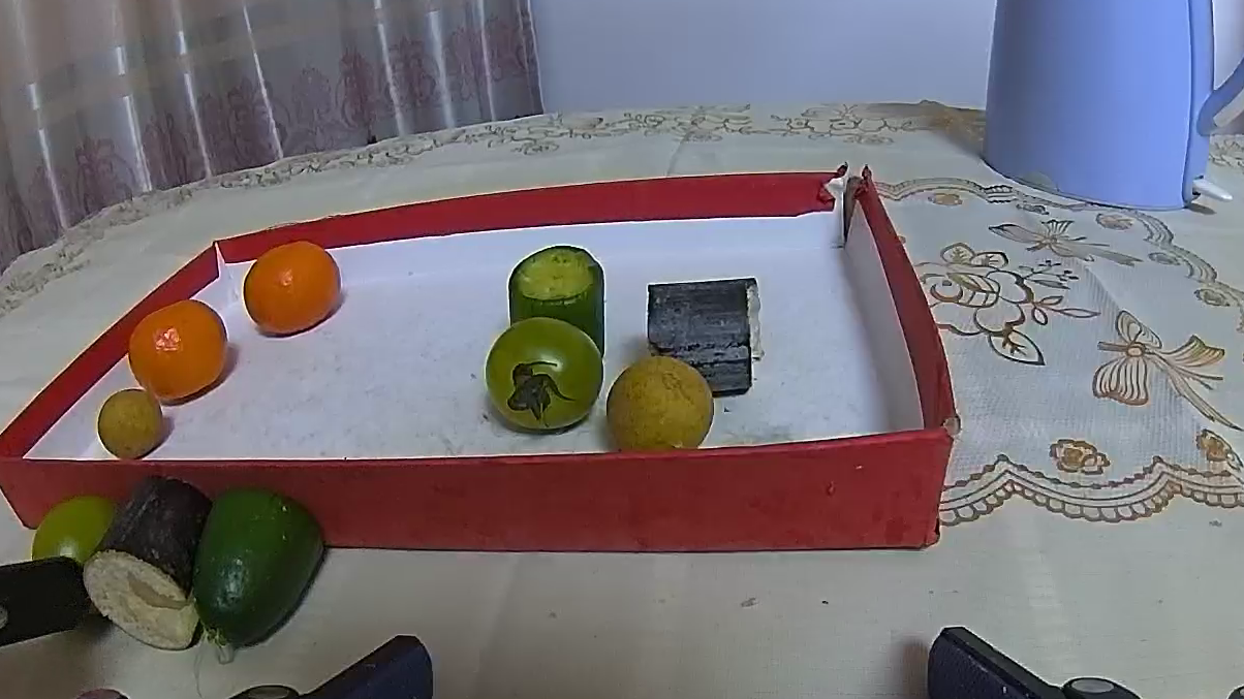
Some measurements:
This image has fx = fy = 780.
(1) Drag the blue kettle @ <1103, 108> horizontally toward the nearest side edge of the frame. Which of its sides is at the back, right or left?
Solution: Left.
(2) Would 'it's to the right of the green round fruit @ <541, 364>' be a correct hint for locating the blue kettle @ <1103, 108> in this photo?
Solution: Yes.
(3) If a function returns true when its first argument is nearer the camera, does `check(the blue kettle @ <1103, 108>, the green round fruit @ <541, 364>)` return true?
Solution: No.
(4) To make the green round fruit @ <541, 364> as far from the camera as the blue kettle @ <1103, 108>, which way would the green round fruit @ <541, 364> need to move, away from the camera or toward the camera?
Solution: Away from the camera.
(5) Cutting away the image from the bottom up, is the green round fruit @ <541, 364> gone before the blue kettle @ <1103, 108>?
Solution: Yes.
